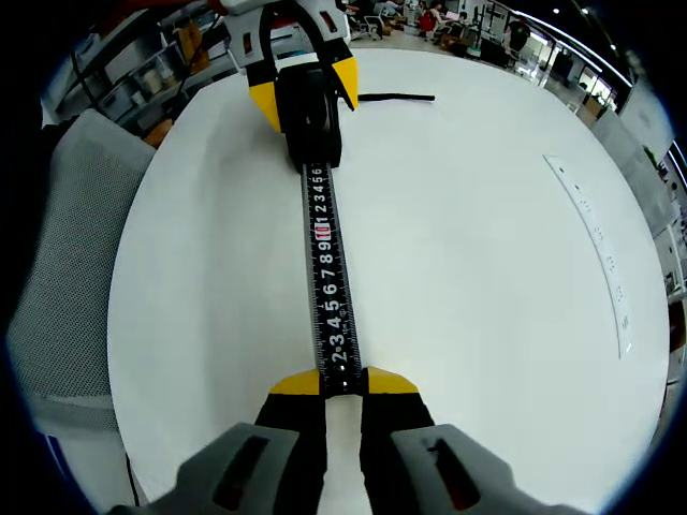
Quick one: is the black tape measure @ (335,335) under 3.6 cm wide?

yes

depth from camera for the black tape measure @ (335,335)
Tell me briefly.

12.1 cm or so.

